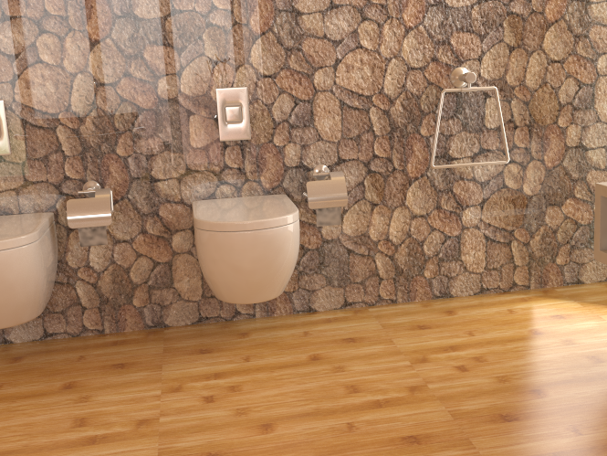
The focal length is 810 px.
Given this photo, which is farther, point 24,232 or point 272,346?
point 272,346

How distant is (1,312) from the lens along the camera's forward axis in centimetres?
274

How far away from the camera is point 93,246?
314 cm

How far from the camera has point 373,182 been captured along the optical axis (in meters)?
3.26

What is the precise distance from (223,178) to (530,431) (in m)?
1.55

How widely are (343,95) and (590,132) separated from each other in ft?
3.51

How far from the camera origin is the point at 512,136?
10.9 ft

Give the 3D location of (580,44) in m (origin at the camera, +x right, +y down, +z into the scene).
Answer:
(1.14, -0.75, 3.28)

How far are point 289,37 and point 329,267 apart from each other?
0.92 m

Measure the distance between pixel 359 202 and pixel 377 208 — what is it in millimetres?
81

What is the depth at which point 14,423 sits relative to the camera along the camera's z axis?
2470 millimetres

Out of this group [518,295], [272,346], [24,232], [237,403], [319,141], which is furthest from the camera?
[518,295]

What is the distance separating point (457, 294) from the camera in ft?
11.2

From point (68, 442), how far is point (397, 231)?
5.14 feet

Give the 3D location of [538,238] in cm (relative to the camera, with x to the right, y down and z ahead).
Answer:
(101, 5, 342)

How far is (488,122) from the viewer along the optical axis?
3283mm

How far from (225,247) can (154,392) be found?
52 cm

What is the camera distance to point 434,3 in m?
3.16

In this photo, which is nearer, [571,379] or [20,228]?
[571,379]

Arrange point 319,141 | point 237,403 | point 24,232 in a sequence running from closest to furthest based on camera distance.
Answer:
point 237,403, point 24,232, point 319,141

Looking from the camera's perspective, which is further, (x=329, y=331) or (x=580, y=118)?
(x=580, y=118)

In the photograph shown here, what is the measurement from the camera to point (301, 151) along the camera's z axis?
10.5 ft

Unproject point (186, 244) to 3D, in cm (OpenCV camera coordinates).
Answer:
(-46, 6, 320)
